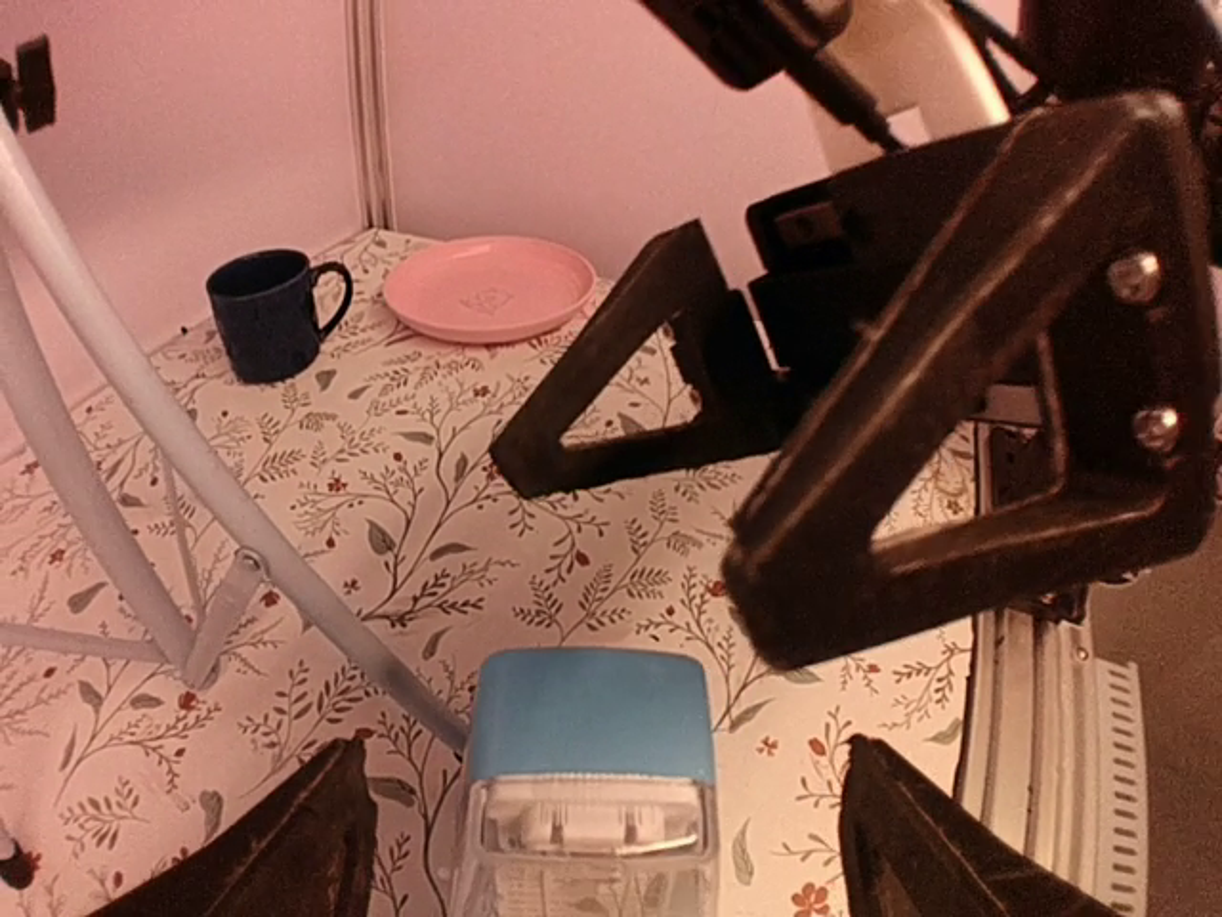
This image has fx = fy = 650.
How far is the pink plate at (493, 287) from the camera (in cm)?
60.9
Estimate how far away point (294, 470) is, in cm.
41.2
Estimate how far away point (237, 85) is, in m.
0.523
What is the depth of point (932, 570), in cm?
6.2
